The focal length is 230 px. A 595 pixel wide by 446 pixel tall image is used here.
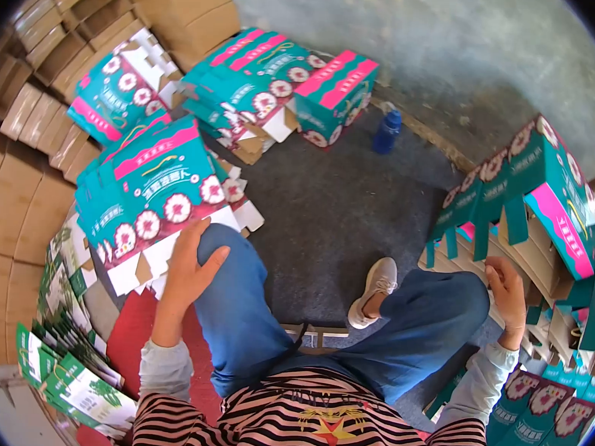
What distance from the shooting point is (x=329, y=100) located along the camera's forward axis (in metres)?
0.623

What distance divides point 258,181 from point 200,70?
1.795ft

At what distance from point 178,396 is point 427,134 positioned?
3.791 feet

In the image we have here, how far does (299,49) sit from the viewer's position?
2.742 feet

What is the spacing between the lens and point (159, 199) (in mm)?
640

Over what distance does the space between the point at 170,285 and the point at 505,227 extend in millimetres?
625

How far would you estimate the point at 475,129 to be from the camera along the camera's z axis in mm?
661

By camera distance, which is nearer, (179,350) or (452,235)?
(179,350)

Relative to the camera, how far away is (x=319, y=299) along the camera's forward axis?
732mm

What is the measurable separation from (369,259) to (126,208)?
0.827 metres

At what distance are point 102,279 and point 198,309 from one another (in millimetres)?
826

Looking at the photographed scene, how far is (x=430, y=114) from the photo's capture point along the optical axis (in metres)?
0.776

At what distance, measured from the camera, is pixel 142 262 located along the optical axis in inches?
23.84

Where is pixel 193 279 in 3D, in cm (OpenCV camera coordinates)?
(-14.6, 7.9, 29.8)

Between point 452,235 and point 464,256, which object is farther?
point 452,235

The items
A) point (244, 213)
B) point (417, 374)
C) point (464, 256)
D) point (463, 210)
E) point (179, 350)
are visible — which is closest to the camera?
point (179, 350)

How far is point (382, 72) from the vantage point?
735 mm

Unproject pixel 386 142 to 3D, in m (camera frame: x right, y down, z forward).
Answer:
(0.329, -0.301, 0.781)

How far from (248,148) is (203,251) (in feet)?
1.925

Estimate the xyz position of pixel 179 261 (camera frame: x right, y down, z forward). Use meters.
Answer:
(-0.172, 0.055, 0.307)

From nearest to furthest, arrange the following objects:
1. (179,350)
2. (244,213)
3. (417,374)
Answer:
1. (179,350)
2. (417,374)
3. (244,213)

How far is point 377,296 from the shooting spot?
635mm

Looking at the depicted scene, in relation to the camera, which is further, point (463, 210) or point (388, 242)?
point (388, 242)
